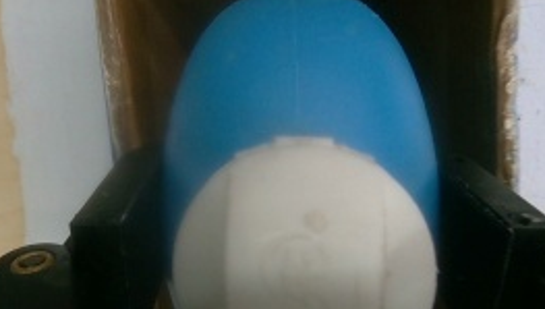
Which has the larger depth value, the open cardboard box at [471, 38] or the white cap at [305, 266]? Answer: the open cardboard box
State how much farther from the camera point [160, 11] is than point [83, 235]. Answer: 7.9 centimetres
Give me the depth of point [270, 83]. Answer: 7.7 centimetres
